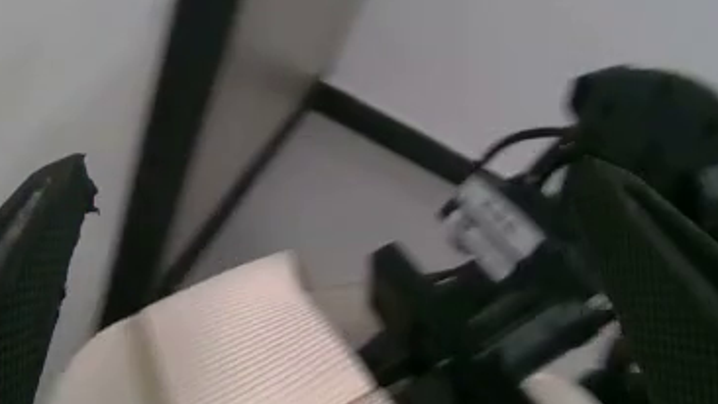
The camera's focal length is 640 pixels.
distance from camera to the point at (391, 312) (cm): 29.7
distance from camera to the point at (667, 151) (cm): 24.3
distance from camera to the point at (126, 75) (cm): 42.3
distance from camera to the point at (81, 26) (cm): 37.5
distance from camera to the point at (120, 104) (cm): 43.3
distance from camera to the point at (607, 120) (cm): 25.7
